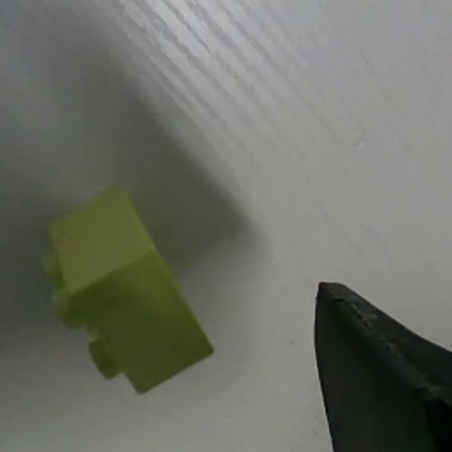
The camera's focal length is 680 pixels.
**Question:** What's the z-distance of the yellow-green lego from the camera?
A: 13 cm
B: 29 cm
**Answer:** A: 13 cm

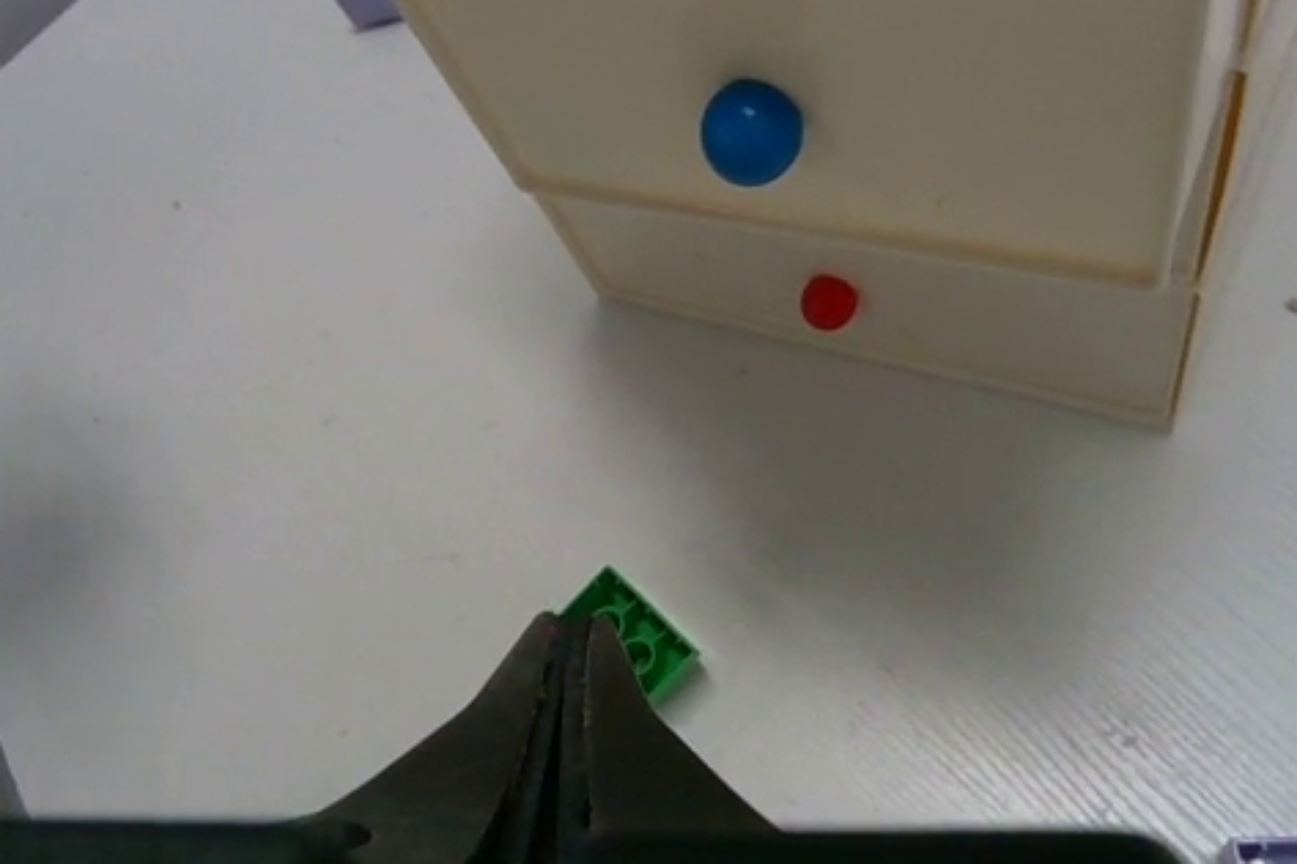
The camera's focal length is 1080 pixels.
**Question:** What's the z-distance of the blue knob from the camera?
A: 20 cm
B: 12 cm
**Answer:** A: 20 cm

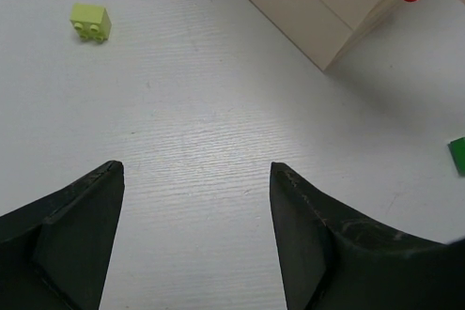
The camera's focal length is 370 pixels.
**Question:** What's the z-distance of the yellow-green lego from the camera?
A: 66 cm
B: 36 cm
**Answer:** B: 36 cm

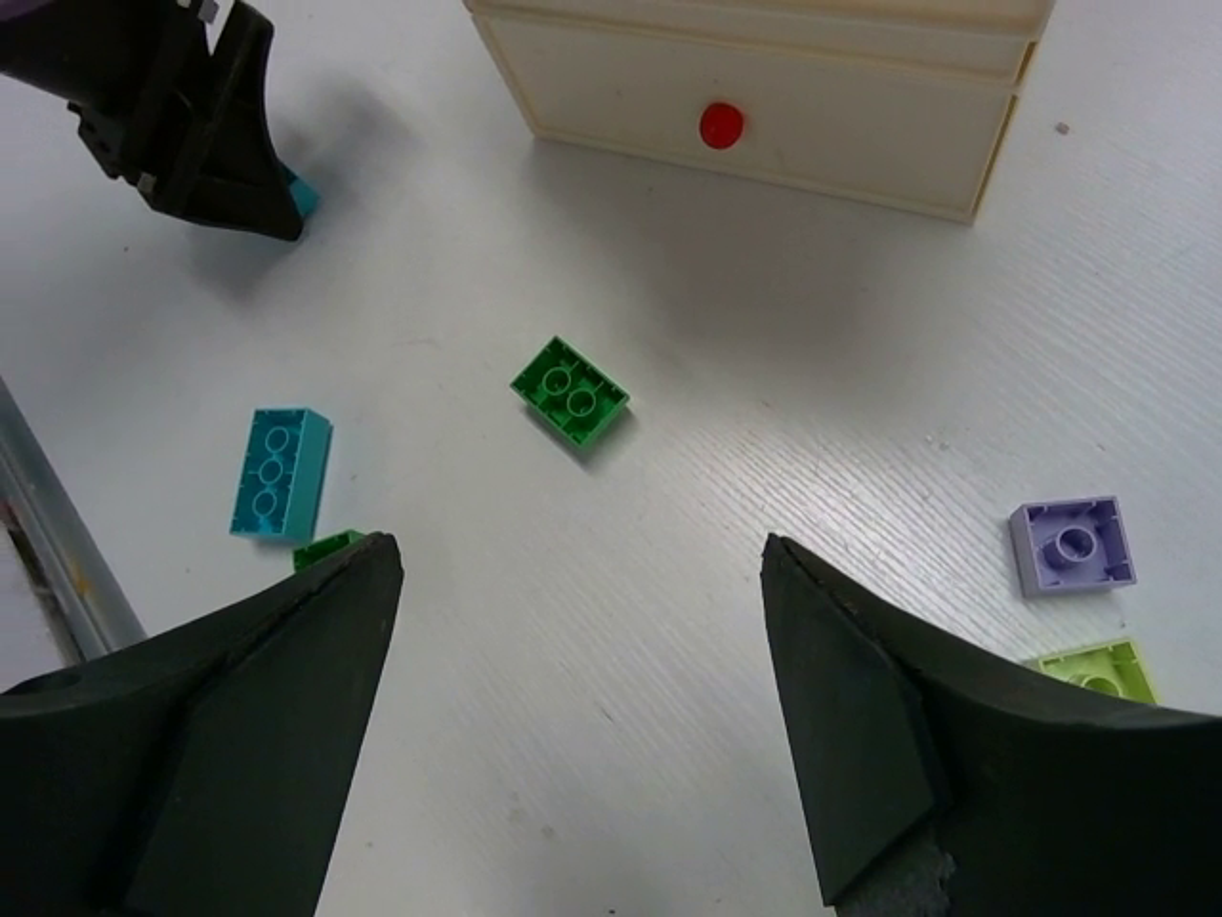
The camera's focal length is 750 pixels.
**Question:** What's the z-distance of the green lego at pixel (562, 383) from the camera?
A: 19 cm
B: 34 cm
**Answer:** B: 34 cm

